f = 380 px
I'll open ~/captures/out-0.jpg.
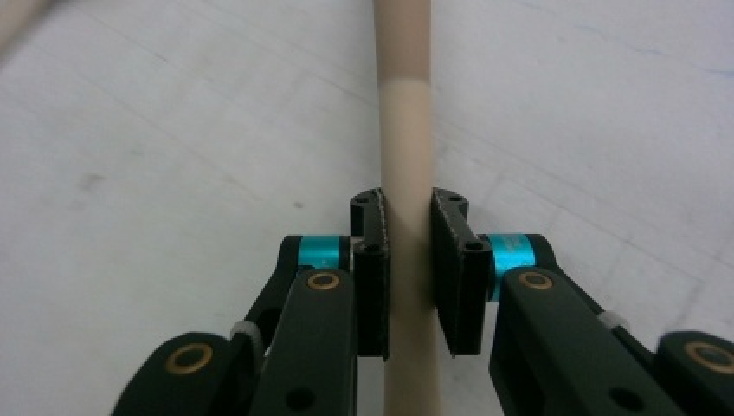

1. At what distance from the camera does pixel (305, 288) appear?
6.7 cm
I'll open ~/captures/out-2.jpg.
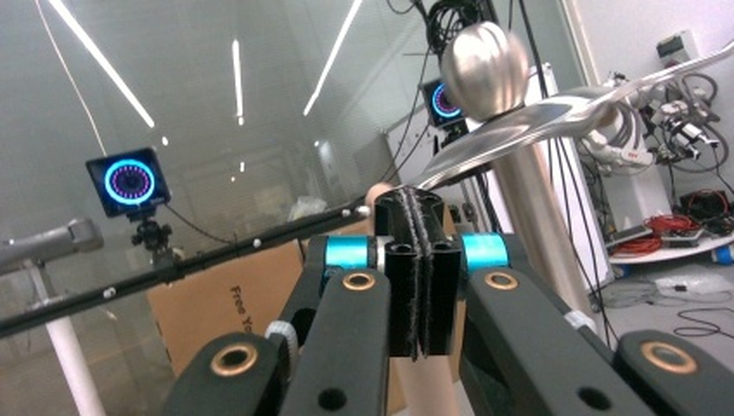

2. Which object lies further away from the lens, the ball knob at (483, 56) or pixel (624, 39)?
Pixel (624, 39)
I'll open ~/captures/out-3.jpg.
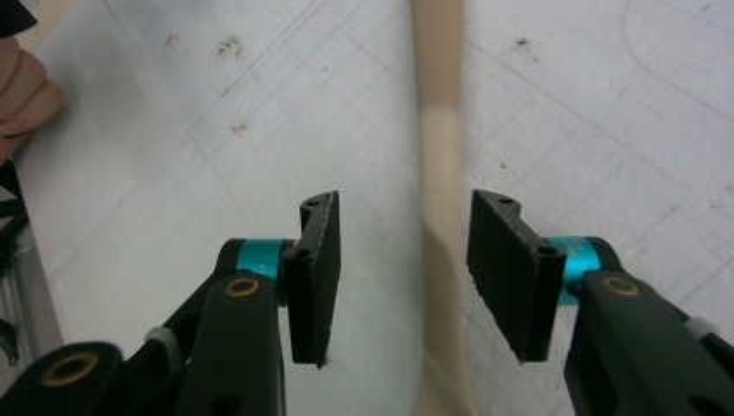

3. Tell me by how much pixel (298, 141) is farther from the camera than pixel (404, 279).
3.6 cm
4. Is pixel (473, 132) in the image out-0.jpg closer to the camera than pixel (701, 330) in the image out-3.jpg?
Nope
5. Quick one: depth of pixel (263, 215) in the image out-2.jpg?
250.2 cm
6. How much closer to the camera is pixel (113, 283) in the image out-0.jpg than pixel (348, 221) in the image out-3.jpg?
2.9 cm
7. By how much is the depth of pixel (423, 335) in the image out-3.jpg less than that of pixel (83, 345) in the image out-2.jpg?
202.1 cm
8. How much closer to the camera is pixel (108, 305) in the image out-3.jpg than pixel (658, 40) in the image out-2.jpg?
238.3 cm
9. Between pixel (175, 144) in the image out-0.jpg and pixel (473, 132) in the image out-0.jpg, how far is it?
10.5 cm
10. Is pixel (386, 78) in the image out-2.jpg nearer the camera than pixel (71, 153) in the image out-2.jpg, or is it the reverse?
Pixel (71, 153) in the image out-2.jpg
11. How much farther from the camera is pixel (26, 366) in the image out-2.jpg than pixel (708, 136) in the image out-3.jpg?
191.7 cm
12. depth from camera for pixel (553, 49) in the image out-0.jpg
12.1 cm
